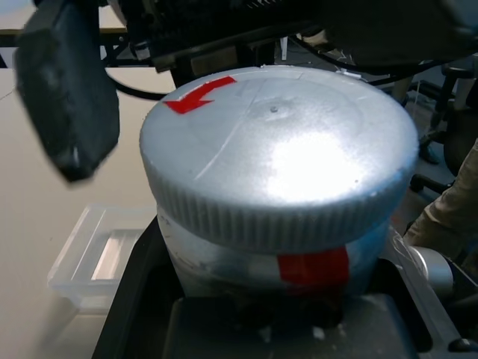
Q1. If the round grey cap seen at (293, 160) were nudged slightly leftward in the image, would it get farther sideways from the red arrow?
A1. no

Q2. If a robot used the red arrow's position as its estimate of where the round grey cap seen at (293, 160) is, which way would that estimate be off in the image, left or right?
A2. left

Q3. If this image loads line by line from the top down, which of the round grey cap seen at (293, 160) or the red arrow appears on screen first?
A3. the red arrow

